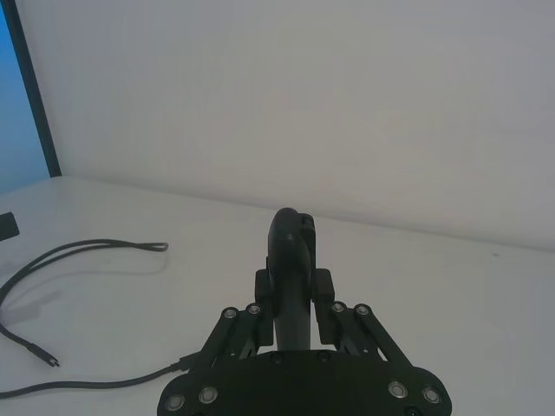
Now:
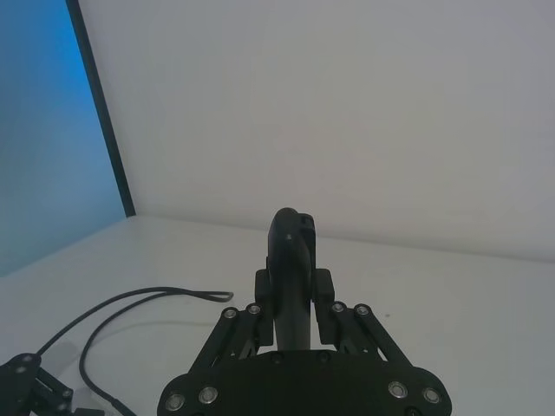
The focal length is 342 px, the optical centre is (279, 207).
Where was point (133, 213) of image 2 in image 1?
[59, 174]
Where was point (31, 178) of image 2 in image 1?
out of view
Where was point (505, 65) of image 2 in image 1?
[431, 50]
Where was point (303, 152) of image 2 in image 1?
[242, 118]
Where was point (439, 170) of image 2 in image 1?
[368, 145]
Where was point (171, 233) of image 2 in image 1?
[99, 193]
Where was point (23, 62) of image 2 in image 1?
out of view
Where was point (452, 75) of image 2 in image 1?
[385, 55]
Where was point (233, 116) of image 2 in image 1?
[172, 75]
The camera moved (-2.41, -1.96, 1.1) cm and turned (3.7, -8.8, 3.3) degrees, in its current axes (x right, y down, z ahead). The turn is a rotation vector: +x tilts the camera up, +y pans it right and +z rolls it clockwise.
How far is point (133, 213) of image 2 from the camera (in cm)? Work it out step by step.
Same point in image 1: (59, 174)
Lens distortion: small
Without the rotation = (59, 174) rotated by (-3.7, 8.8, -3.3) degrees = (127, 208)
Parallax in x = 127 − 133 = -6 px, too small to triangulate
Estimated depth ≈ 91.8 cm
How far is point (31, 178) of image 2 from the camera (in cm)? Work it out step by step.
Same point in image 1: out of view, so can't triangulate
Estimated depth ≈ 73.2 cm
